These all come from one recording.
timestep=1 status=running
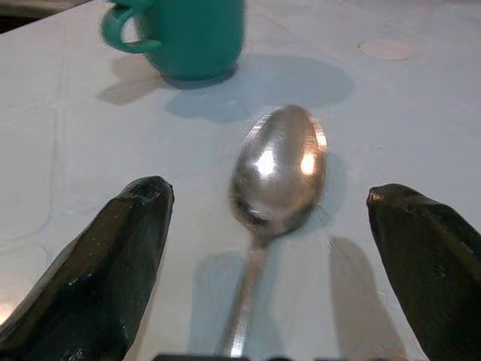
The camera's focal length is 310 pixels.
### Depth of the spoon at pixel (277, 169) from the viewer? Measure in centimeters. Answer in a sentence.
It's 13.4 cm away.

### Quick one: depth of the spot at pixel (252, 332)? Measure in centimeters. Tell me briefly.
10.2 cm, roughly.

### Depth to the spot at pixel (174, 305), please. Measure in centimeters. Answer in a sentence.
It's 10.9 cm away.

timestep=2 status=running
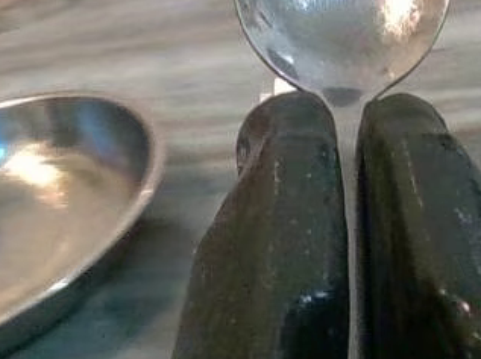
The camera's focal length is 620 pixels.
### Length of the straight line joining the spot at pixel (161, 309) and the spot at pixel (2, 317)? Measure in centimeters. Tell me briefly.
approx 4.9 cm

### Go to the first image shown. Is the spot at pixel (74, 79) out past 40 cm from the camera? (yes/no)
no

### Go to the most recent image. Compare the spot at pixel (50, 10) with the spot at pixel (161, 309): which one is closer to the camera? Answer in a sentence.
It looks like the spot at pixel (161, 309) is nearer.

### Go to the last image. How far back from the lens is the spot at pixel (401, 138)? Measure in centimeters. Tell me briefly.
7.8 cm.

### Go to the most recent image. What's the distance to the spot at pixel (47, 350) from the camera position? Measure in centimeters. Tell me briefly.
Estimated at 21.0 cm.

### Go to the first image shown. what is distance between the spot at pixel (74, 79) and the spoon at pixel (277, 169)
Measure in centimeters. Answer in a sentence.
I'd say 18.5 cm.

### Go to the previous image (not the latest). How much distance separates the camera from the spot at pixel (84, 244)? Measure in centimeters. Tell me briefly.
Roughly 6.4 cm.

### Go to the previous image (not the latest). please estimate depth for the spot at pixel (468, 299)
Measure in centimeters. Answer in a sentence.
I'd estimate 6.1 cm.

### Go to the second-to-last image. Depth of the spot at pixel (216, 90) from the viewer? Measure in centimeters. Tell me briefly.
Depth: 21.7 cm.

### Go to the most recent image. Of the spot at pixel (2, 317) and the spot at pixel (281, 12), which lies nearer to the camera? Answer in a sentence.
Pretty sure it's the spot at pixel (281, 12).

